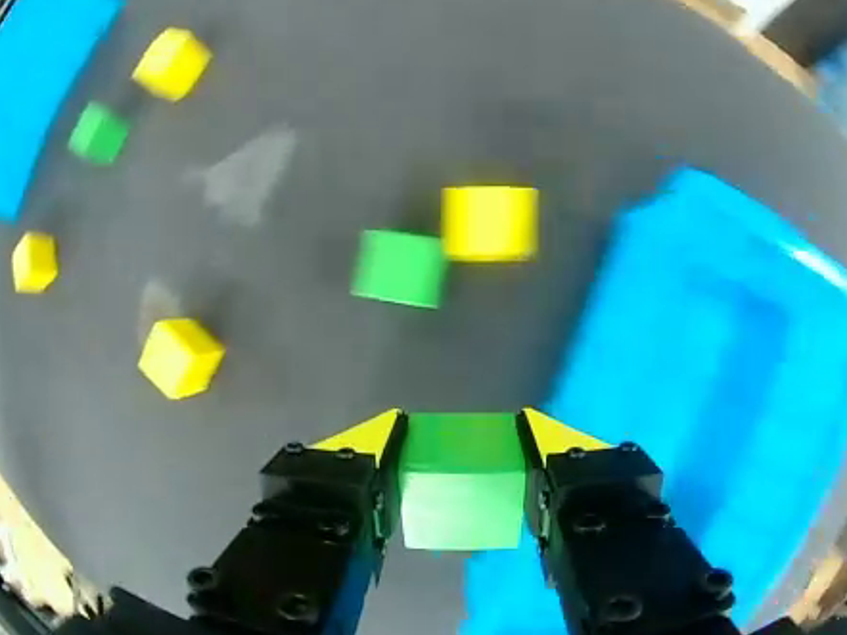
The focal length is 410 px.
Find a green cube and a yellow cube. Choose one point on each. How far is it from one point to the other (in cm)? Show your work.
Green cube: at (460, 493), depth ≈ 9.0 cm
Yellow cube: at (487, 223), depth ≈ 17.2 cm
Difference in the image plane ≈ 7.6 cm
Depth difference = 17.2 - 9.0 = 8.2 cm
Total distance = √(difference in the image plane² + depth difference²) = √(7.6² + 8.2²) = 11.2 cm
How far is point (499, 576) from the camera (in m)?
0.140
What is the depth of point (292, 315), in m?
0.193
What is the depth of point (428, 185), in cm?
20.2
